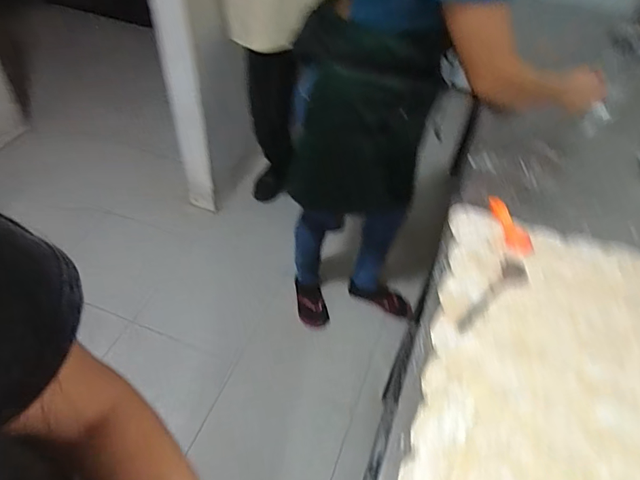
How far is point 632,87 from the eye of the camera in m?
0.99

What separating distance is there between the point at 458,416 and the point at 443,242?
0.950ft

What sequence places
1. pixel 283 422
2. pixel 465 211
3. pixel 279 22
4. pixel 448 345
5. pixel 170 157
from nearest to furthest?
1. pixel 448 345
2. pixel 465 211
3. pixel 283 422
4. pixel 279 22
5. pixel 170 157

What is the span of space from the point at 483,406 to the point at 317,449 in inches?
34.96

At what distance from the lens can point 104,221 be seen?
1.93 metres

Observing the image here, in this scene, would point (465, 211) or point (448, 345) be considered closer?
point (448, 345)

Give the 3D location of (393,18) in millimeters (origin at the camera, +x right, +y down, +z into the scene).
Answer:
(130, -395, 799)

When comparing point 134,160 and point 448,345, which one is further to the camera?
point 134,160

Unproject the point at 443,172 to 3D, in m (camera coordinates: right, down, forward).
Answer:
(0.455, -0.250, 1.657)

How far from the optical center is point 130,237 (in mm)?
1896

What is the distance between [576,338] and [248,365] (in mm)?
1082

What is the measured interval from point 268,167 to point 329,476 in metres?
1.20

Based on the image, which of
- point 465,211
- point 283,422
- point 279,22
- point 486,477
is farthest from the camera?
point 279,22

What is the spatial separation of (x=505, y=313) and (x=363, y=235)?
1.03 m

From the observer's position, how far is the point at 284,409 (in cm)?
140.5

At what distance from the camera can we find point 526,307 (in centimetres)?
65.9

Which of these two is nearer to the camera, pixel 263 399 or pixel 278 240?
pixel 263 399

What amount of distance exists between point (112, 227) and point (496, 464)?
1.80 meters

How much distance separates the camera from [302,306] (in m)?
1.56

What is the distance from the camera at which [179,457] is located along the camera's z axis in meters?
0.36

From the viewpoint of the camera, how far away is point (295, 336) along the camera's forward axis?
1.55 meters

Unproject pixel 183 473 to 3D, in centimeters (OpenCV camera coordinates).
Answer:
(-10.9, 18.6, 35.8)

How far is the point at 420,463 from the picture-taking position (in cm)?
51.5
